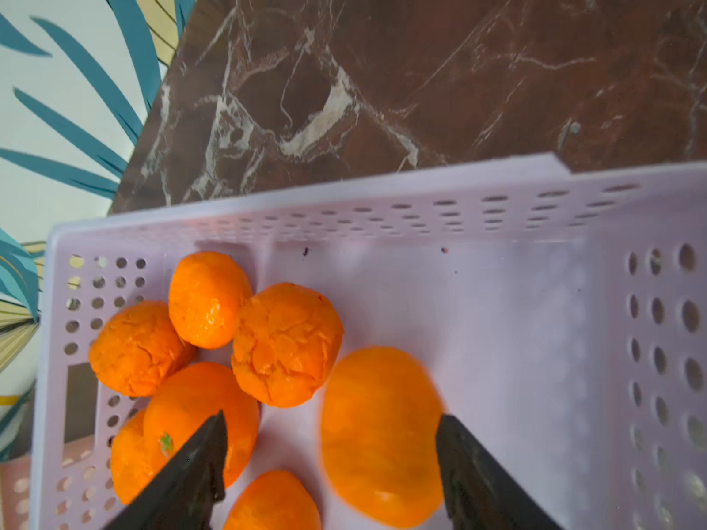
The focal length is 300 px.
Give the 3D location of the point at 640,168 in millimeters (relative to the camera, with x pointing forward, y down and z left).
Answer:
(74, -21, -65)

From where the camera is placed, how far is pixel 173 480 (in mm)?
65

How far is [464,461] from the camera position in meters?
0.080

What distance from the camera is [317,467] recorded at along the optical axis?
19.0 cm

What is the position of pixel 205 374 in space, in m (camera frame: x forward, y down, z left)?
(0.186, 0.066, 0.096)

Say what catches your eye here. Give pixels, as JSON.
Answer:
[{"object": "blurred orange", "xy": [381, 436]}]

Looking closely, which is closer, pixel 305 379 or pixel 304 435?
pixel 305 379

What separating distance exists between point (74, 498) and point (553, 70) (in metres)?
0.389

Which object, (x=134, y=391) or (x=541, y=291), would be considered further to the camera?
(x=134, y=391)

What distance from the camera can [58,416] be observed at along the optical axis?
0.194 metres

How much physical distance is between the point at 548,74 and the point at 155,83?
35.9 centimetres

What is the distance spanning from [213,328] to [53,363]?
0.123 metres

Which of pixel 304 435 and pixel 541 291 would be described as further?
pixel 304 435

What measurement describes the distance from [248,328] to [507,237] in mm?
137

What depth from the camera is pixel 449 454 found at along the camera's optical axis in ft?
0.292

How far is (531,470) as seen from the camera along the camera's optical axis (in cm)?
14.9

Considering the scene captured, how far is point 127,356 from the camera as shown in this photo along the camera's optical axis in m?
0.186

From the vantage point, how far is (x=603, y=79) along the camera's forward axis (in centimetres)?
14.0
